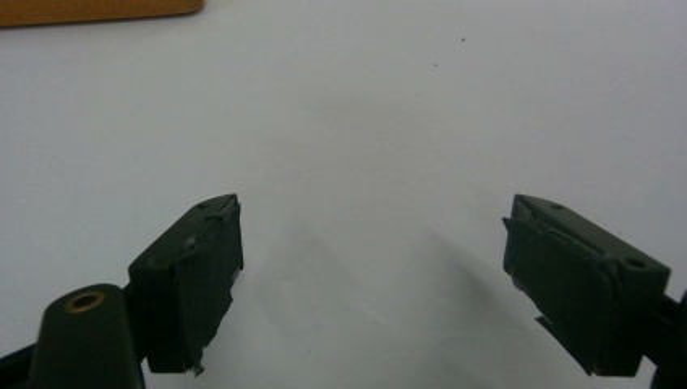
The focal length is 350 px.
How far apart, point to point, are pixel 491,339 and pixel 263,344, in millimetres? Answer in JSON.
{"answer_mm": 70}
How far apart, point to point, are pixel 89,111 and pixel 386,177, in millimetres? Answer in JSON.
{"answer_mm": 123}
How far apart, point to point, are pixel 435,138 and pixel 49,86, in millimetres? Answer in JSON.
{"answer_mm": 164}
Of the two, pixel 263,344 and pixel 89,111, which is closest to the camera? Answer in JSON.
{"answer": "pixel 263,344"}
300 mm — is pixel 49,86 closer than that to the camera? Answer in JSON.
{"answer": true}
